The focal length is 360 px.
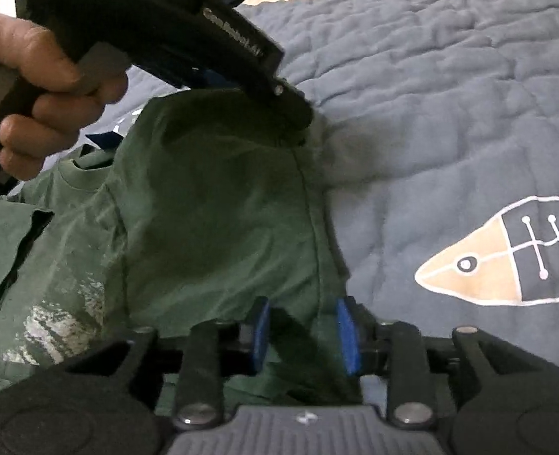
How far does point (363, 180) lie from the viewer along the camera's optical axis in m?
0.21

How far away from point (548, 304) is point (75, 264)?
0.30 m

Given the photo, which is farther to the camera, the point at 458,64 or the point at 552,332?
the point at 458,64

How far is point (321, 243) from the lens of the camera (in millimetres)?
172

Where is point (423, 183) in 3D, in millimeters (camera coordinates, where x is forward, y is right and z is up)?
(187, 77, 24)

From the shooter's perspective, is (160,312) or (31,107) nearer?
(31,107)

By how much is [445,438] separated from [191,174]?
0.18m

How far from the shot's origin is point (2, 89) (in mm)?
117

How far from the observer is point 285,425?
0.06 meters

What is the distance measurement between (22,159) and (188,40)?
0.09 metres

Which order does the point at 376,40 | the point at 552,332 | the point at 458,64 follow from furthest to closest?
1. the point at 376,40
2. the point at 458,64
3. the point at 552,332

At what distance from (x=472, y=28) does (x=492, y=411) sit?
12.87 inches

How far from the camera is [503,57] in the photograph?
22.1 centimetres

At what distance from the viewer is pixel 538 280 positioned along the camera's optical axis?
125mm

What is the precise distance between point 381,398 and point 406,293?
5.2 cm

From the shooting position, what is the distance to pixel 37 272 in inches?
11.02

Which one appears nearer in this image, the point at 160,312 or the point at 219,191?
the point at 160,312

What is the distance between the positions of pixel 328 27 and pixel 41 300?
392 millimetres

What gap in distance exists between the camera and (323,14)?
406mm

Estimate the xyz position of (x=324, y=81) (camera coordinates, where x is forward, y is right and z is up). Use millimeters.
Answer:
(294, 37, 124)

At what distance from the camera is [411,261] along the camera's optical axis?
0.16m

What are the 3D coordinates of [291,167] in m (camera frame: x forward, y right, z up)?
(0.206, 0.007, 0.034)

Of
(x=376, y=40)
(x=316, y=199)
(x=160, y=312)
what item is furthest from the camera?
(x=376, y=40)
